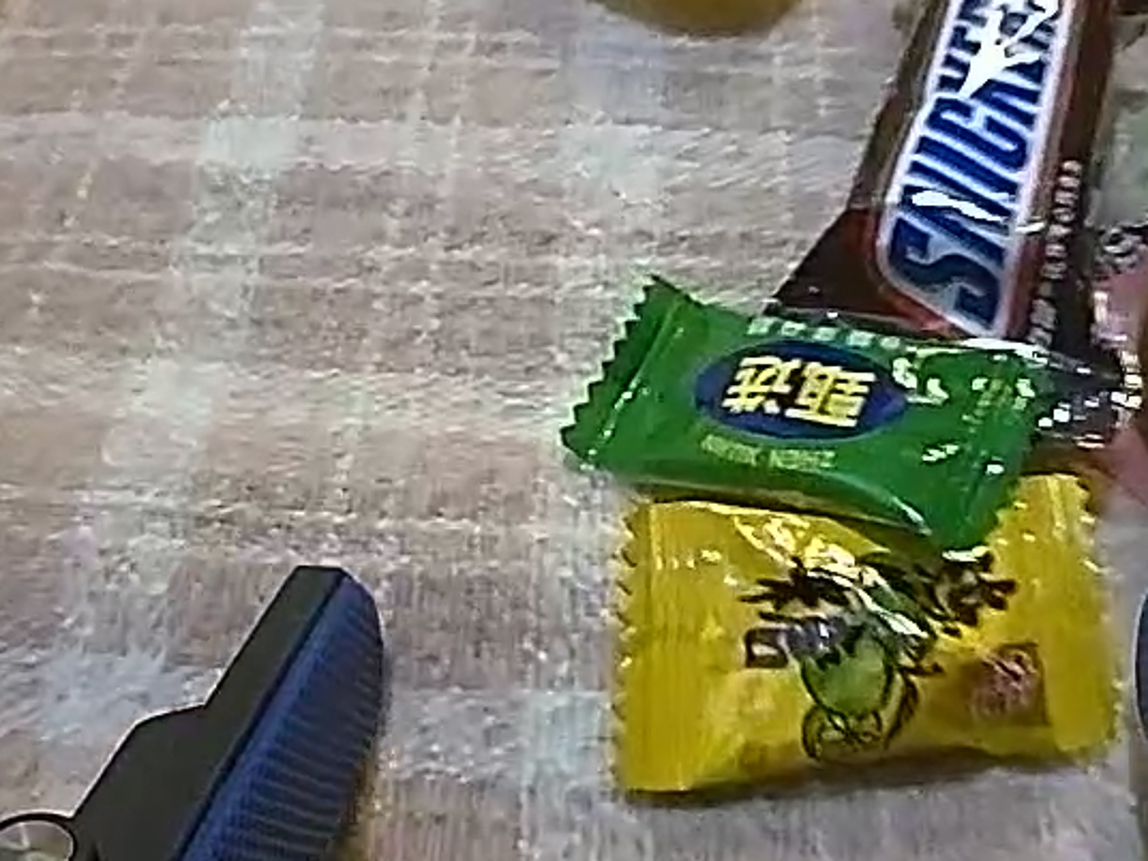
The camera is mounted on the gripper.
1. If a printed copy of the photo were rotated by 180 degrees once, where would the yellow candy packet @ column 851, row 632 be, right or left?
left
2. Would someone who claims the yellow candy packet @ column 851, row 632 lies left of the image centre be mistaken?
yes
